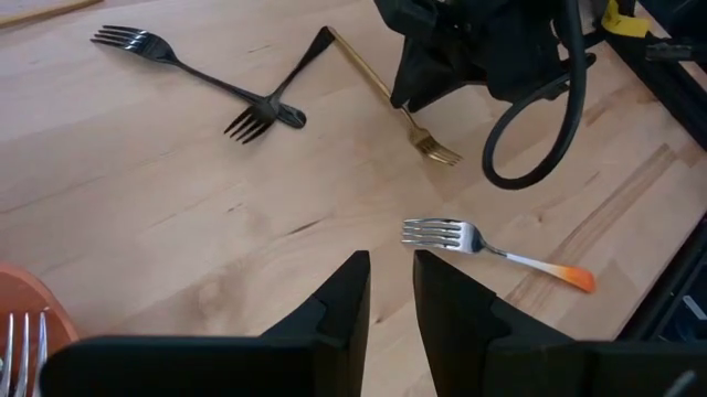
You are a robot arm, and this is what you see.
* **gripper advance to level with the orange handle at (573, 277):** 186 mm.
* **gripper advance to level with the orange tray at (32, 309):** 61 mm.
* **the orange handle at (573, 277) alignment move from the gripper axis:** 188 mm to the right, 120 mm down.
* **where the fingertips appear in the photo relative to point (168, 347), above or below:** Above.
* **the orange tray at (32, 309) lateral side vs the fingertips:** Left.
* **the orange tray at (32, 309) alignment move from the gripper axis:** 184 mm to the left, 63 mm down.
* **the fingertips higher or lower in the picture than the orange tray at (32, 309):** Higher.
